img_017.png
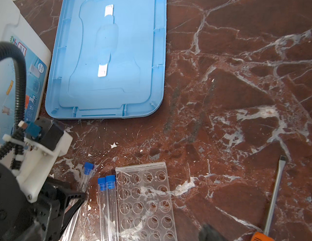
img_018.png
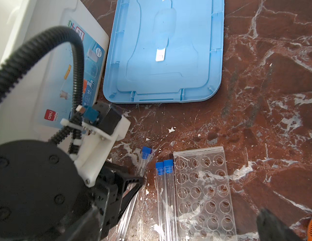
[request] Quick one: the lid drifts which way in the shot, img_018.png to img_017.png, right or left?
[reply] Left
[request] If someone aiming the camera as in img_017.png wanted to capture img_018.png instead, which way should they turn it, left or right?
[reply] Left
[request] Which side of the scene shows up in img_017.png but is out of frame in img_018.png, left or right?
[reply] Right
